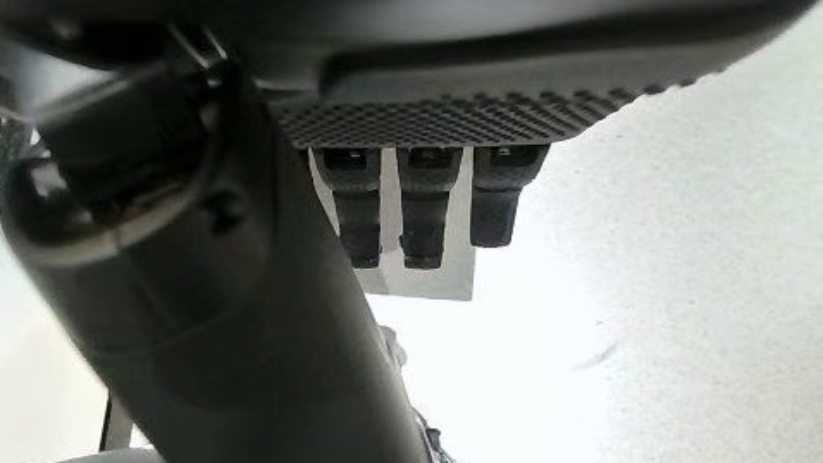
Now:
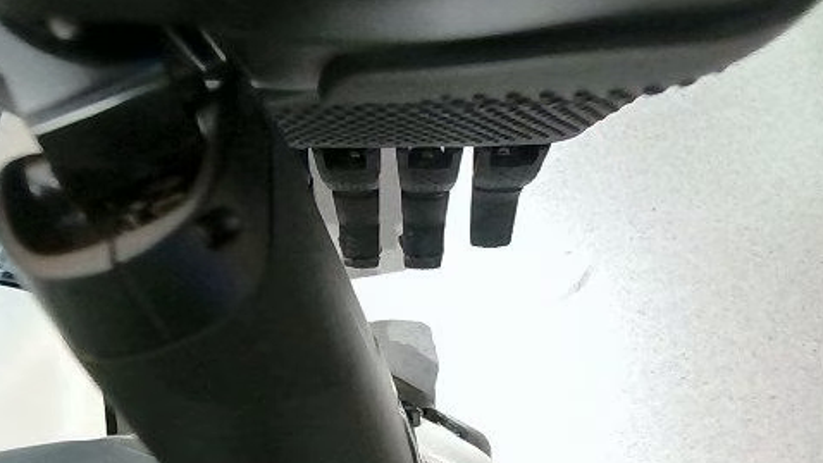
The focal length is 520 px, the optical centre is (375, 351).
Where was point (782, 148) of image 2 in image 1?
out of view
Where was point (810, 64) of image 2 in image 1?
out of view
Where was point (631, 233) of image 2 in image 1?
[664, 318]
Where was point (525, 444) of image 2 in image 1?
out of view
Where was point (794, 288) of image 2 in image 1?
[806, 411]
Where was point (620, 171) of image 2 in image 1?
[668, 256]
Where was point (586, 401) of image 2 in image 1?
out of view
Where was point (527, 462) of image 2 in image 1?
out of view
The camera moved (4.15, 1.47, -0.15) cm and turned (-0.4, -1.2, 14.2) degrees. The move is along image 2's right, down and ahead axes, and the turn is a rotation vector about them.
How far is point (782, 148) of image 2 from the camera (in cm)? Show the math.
In image 1: out of view, so can't triangulate
Estimated depth ≈ 73.4 cm
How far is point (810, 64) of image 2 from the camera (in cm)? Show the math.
In image 1: out of view, so can't triangulate
Estimated depth ≈ 74.5 cm
